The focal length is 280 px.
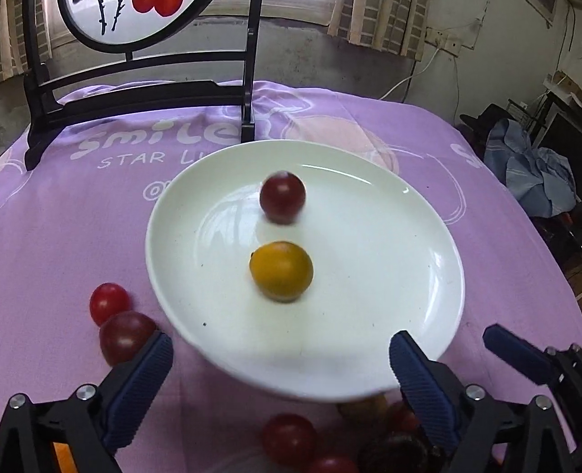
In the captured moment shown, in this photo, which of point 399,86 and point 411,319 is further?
point 399,86

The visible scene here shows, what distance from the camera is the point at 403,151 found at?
0.374m

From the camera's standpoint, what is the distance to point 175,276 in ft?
0.574

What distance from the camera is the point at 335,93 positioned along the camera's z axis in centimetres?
48.0

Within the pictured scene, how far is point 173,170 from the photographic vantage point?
278mm

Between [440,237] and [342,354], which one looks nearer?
[342,354]

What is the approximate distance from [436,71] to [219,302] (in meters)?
1.230

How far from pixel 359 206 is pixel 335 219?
0.116ft

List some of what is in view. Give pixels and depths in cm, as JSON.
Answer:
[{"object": "yellow tomato", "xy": [281, 270], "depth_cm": 17.2}, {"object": "white plate", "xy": [375, 323], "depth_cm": 19.0}, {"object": "dark red tomato", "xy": [282, 197], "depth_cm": 21.6}]

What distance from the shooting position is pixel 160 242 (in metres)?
0.181

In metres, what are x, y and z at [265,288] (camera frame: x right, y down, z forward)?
(-0.017, 0.033, 0.178)

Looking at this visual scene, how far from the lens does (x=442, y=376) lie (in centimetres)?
7.5

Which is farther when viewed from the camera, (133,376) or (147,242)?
(147,242)

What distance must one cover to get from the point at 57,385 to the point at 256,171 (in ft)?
0.844

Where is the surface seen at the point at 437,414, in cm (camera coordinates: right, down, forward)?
(4.7, 5.4, 6.5)

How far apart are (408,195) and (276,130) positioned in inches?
7.96

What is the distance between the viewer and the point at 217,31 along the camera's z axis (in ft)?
2.433

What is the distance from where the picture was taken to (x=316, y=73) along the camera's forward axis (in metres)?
0.919
